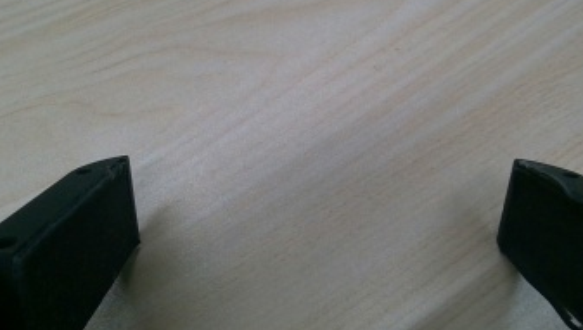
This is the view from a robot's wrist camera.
[INFO] the point at (403, 246) camera range: 97 mm
[INFO] depth reading for the point at (521, 315): 91 mm
[INFO] the point at (357, 163) distance to camera: 107 mm
[INFO] the point at (313, 130) distance to camera: 111 mm
[INFO] greater camera distance (the point at (32, 220), the point at (40, 63)): the point at (40, 63)
[INFO] sensor-to-point at (518, 152) distance: 108 mm
